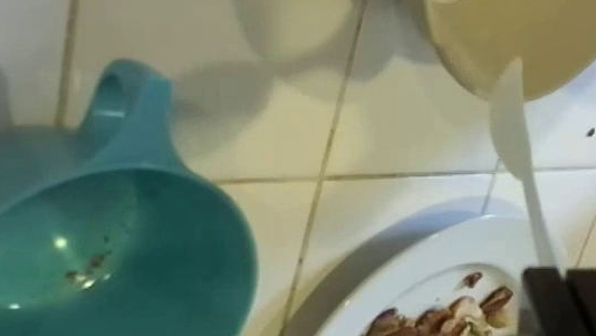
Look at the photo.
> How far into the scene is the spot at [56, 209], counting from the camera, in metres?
Roughly 0.286 metres.
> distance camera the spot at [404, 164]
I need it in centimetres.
Roughly 37.9 centimetres.
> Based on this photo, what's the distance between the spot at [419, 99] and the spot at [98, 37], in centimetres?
Roughly 14.5 centimetres.
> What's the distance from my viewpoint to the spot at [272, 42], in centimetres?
Roughly 31.1 centimetres.
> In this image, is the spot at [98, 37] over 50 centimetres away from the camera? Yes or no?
No.
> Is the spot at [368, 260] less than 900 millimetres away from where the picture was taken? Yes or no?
Yes.
